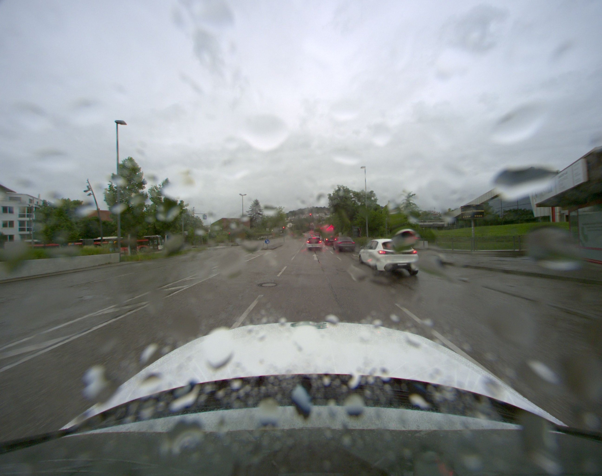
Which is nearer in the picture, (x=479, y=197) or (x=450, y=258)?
(x=450, y=258)

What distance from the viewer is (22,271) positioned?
9.43 metres

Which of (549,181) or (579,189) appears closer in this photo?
(579,189)

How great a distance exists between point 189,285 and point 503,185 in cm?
7768

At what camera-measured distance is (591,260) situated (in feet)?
32.8

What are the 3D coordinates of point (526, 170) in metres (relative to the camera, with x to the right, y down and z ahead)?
(53.07, -15.64, 53.91)

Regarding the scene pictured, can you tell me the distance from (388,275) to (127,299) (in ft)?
26.9

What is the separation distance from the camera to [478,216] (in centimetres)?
1649

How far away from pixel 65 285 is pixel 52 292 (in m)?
1.14

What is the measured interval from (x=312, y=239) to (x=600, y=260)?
18397 millimetres

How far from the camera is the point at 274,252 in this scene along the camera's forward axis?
22320 millimetres

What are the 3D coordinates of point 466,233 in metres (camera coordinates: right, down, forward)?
(37.23, -0.86, 51.82)

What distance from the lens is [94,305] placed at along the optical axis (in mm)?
5374

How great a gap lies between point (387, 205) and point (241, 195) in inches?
2015

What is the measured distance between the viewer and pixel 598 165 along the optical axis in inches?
281

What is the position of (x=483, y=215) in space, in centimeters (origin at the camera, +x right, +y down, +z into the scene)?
(1304, -151, 1649)

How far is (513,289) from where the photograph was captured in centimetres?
614

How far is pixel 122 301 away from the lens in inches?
222

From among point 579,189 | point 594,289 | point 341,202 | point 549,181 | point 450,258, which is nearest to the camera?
point 594,289

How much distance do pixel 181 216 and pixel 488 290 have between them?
27696 millimetres

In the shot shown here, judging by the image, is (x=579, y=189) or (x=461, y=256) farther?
(x=461, y=256)

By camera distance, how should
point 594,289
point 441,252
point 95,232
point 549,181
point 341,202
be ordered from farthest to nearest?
point 95,232 > point 341,202 > point 441,252 > point 549,181 > point 594,289

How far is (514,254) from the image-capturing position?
51.2 ft
